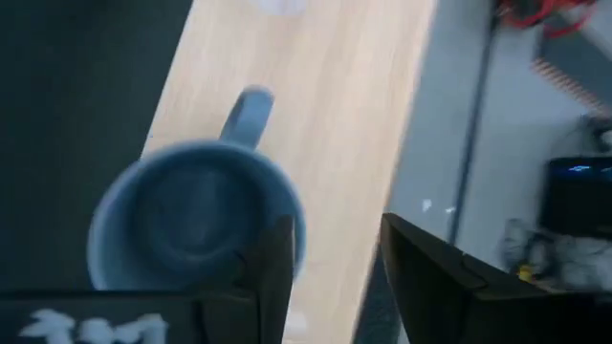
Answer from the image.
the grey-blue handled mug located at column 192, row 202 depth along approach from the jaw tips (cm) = 8.5
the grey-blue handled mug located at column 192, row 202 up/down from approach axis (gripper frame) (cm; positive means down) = 3.3
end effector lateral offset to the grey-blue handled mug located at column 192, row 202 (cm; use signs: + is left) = 8.6
